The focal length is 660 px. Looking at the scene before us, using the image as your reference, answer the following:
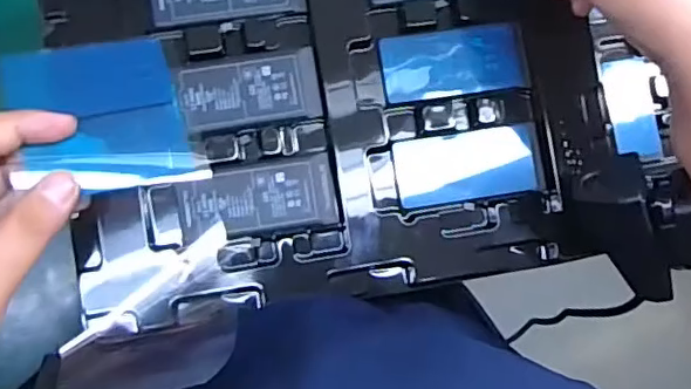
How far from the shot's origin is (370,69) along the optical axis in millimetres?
343

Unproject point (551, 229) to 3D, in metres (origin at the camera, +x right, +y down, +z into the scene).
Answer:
(0.107, 0.018, 0.345)

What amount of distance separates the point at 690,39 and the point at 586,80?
0.311ft

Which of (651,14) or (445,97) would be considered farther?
(445,97)

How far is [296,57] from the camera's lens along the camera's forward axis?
338mm

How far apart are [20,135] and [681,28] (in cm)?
27.5

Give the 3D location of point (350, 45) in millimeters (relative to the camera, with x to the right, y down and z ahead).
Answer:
(3, -76, 337)

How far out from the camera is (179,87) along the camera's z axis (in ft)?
1.084

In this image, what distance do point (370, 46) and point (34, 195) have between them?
0.176m

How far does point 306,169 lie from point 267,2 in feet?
0.289

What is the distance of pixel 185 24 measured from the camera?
0.335 metres

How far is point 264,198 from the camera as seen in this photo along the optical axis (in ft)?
1.082

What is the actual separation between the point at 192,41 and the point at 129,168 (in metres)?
0.072

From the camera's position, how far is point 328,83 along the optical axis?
336mm

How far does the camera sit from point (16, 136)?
0.284 metres

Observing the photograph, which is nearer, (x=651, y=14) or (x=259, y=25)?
(x=651, y=14)

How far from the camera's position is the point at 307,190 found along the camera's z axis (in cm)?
33.2

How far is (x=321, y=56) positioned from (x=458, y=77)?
0.073 metres

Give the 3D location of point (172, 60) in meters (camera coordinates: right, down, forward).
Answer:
(-0.085, -0.066, 0.327)

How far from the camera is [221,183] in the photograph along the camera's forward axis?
329 mm
